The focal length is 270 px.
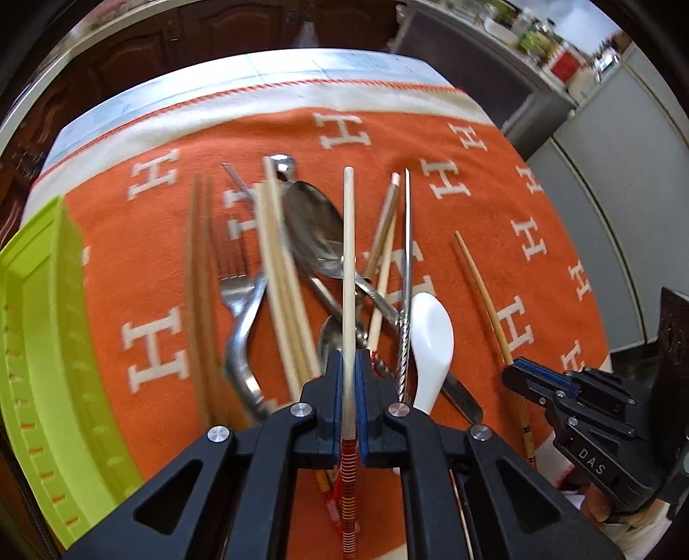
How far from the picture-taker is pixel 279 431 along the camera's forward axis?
64mm

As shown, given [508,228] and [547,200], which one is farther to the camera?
[547,200]

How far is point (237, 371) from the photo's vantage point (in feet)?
0.421

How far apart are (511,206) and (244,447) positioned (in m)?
0.309

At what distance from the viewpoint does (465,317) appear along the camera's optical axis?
183mm

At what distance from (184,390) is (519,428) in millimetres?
252

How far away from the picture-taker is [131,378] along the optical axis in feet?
0.404

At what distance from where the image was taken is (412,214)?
20.0 cm

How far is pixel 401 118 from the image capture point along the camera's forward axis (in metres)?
0.244

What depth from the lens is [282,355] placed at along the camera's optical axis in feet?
0.461

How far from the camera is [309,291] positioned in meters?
0.165

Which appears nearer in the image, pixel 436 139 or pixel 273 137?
pixel 273 137

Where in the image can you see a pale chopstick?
(348, 267)

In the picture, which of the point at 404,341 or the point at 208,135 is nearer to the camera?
the point at 404,341

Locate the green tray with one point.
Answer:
(39, 328)

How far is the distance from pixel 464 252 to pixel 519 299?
73mm

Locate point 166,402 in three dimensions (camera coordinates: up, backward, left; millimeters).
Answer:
(-68, -125, 108)

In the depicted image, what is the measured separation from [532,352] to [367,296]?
0.165 metres

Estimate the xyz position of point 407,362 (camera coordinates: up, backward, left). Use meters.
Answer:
(-0.041, -0.147, -0.037)
